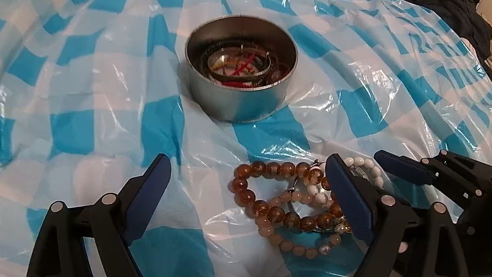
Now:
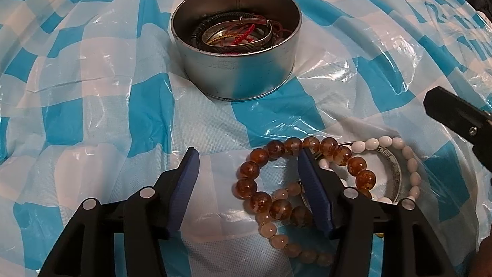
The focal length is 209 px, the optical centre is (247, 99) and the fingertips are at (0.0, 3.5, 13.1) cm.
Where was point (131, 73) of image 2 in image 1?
[143, 90]
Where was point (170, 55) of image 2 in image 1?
[181, 78]
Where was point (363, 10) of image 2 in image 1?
[350, 43]
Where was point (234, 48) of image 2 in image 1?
[238, 79]
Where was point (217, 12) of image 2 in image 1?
[220, 38]
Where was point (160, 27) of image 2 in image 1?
[170, 49]
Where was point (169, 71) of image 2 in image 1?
[180, 93]
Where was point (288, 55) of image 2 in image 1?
[283, 88]
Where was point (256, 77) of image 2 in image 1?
[255, 106]
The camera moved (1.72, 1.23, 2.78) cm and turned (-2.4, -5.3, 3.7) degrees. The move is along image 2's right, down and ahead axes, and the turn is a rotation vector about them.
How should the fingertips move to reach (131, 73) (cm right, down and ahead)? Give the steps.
Same point in image 1: (143, 90)
Lens distortion: too large to triangulate
Estimated depth: about 15.0 cm
Right of the camera: about -9.3 cm
Down from the camera: about -2.2 cm
From the fingertips = (right, down, depth) - fingertips = (-9.3, -2.2, 15.0) - (0.0, 3.5, 13.1) = (-9.3, -5.7, 1.9) cm
Would closing now pinch that exact spot? no
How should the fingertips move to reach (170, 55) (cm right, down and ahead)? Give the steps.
Same point in image 1: (181, 78)
Lens distortion: small
Corrected for the turn = (181, 78) rotated by (2.4, 5.3, -3.7) degrees = (200, 73)
Parallax in x = 200 - 170 = 30 px
Pixels from centre = 200 - 247 = -47 px
Depth = (focal length * move right - pixels from centre * move ahead) / parallax = (209 * 1.72 - (-47) * 2.78) / 30 = (359.48 - (-130.66)) / 30 = 490.14 / 30 = 16.3 cm
Right of the camera: about -6.3 cm
Down from the camera: about -3.7 cm
From the fingertips = (right, down, depth) - fingertips = (-6.3, -3.7, 16.3) - (0.0, 3.5, 13.1) = (-6.3, -7.2, 3.2) cm
Would closing now pinch that exact spot? no
